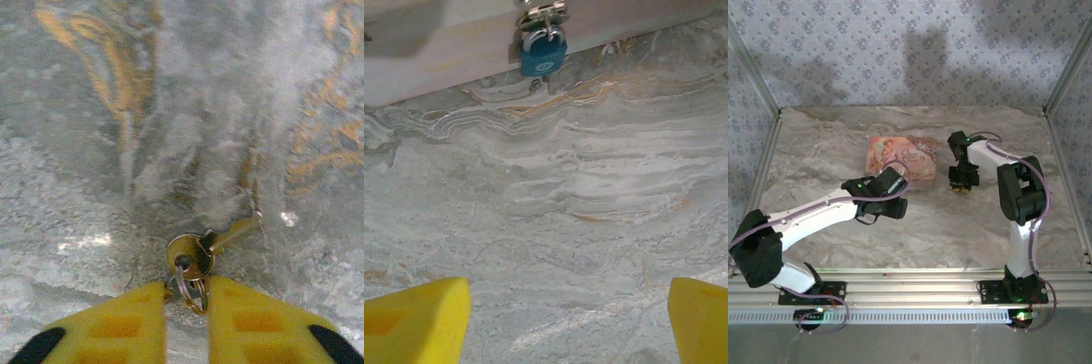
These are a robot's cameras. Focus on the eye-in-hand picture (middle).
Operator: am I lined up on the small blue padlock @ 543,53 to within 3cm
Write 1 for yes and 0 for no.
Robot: 0
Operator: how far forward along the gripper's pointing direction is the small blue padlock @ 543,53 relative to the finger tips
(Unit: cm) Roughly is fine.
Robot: 9cm or so.
